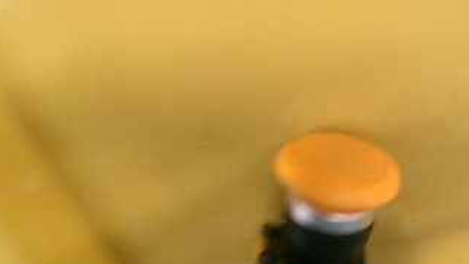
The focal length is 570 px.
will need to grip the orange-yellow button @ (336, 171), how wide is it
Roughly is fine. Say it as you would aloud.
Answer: Four centimetres
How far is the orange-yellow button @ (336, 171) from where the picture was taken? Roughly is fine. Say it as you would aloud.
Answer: Seventeen centimetres
